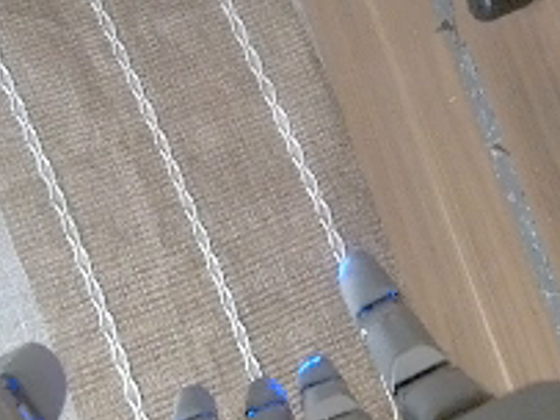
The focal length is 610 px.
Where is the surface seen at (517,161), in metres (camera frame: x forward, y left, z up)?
(0.284, -0.103, 0.017)

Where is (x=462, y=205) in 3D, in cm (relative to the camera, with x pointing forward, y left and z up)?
(36.0, -10.1, -0.1)

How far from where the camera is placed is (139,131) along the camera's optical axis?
0.568 m

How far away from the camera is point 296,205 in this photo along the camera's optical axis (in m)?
0.550

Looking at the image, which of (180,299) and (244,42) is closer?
(180,299)

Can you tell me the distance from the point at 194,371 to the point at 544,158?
34.0 centimetres

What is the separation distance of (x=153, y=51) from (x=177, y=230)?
15.6 cm

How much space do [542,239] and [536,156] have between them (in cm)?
3.6

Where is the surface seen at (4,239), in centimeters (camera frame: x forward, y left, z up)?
(54.2, 24.9, -2.5)

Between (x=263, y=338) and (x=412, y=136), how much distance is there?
20.4cm

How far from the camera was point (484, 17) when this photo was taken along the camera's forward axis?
0.235m

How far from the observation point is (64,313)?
52.4cm

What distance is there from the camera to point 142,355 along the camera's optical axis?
514 millimetres

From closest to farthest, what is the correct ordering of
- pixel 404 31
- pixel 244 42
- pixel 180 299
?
pixel 404 31 → pixel 180 299 → pixel 244 42

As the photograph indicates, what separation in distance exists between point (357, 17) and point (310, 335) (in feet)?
0.747

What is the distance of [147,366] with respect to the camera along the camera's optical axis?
511 millimetres

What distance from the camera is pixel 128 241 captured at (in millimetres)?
541

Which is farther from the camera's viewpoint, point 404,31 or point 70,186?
point 70,186

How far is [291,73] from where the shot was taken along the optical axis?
582mm

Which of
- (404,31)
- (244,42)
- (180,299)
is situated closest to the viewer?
(404,31)

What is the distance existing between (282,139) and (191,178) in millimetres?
87

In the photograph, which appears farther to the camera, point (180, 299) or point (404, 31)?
point (180, 299)

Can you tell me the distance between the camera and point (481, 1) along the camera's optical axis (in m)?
0.232
